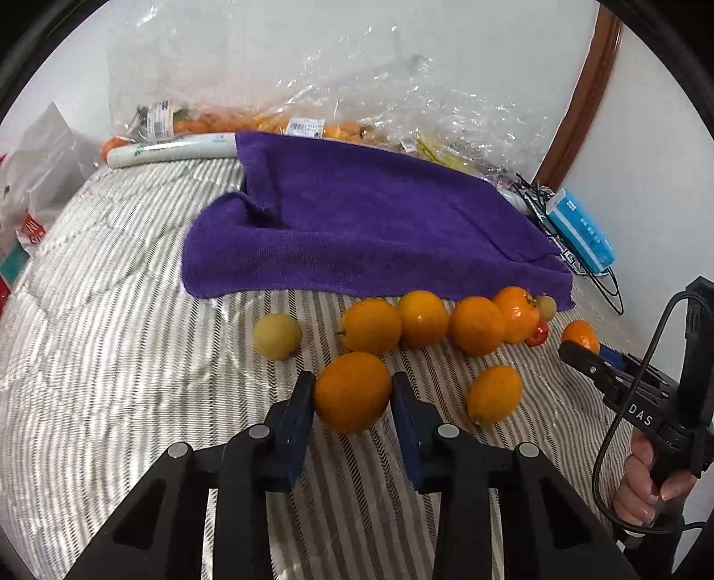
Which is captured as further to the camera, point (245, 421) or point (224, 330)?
point (224, 330)

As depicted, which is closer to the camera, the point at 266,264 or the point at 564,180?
the point at 266,264

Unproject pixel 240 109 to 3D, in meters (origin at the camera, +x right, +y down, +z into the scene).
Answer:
(-0.171, -0.308, 0.311)

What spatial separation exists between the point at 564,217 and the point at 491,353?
1.209 ft

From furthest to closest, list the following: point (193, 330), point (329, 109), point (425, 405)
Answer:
point (329, 109) → point (193, 330) → point (425, 405)

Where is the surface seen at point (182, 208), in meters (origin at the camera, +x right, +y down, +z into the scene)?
(-0.157, -0.094, 0.206)

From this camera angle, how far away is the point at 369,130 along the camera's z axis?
0.357 m

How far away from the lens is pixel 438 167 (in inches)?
12.88

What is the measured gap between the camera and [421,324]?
0.507 ft

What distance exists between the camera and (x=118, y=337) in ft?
0.397

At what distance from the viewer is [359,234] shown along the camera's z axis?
22.5 centimetres

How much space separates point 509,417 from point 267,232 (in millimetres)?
193

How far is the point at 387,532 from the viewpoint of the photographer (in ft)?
0.316

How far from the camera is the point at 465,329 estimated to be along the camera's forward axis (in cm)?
16.5

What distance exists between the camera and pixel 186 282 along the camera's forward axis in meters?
0.148

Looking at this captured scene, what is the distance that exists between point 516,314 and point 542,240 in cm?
16.9

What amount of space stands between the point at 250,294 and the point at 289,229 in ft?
0.231

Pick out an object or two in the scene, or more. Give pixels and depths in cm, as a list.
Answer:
- yellow-green fruit [277, 336]: 13.3 cm
- small orange [353, 395]: 9.8 cm
- purple towel [366, 223]: 23.8 cm
